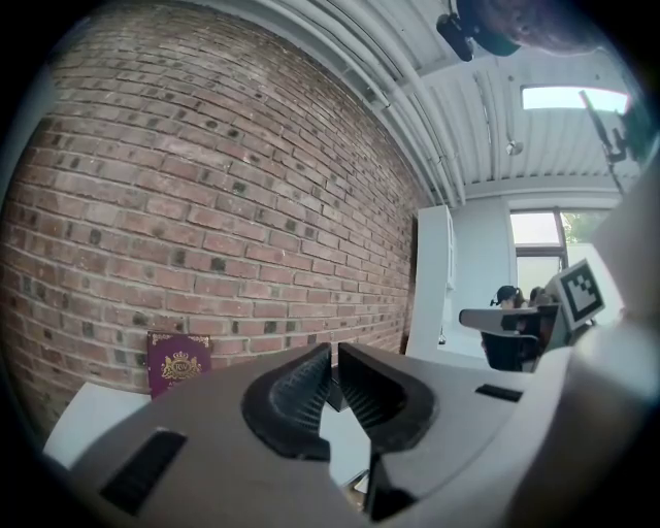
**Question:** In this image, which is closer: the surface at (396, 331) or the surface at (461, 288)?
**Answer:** surface at (396, 331)

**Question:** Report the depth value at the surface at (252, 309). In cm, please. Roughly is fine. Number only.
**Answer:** 43

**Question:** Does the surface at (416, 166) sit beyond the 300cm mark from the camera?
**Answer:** nope

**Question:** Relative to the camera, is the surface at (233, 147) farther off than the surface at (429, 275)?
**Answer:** nope

